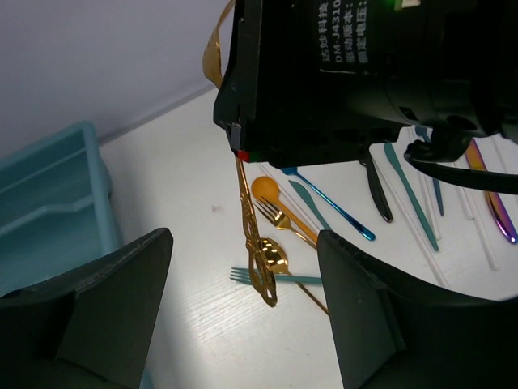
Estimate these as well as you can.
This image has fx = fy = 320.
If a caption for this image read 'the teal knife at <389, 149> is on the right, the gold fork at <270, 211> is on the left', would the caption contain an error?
No.
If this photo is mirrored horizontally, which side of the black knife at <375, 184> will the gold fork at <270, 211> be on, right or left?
Right.
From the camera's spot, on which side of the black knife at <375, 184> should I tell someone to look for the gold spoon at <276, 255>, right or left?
Left.
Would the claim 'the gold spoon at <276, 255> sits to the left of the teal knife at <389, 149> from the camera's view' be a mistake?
No.
